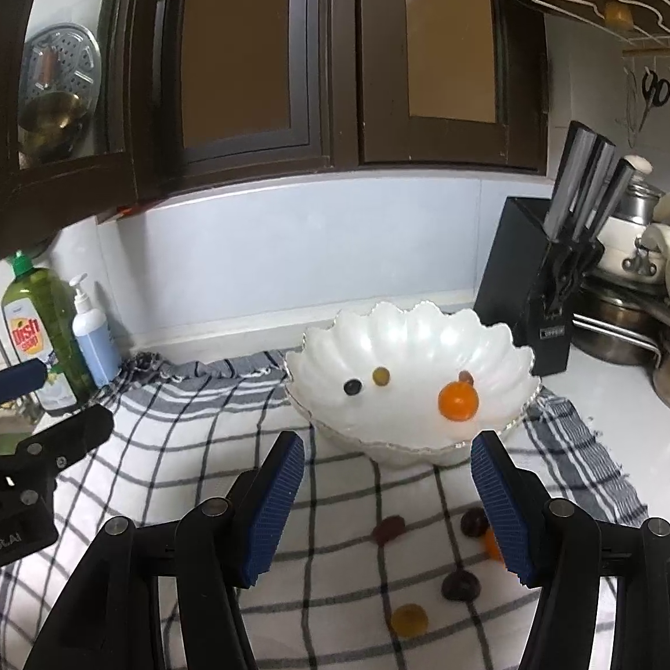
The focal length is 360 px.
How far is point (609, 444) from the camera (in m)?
0.347
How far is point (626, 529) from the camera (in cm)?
6.6
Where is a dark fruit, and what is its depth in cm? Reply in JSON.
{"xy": [461, 585], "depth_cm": 21.2}
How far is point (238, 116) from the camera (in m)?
0.489
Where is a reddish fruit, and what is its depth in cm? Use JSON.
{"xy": [388, 528], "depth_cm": 26.8}
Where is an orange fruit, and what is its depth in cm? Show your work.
Location: (458, 399)
Edge pixels: (438, 401), (478, 401)
Size in the image = 478 − 438 = 40 px
Physical size ≈ 4.4 cm
Distance = focal length × physical size ÷ size in the image = 360 × 4.4 ÷ 40 = 39.6 cm
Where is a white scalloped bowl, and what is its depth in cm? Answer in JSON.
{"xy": [319, 360], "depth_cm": 44.2}
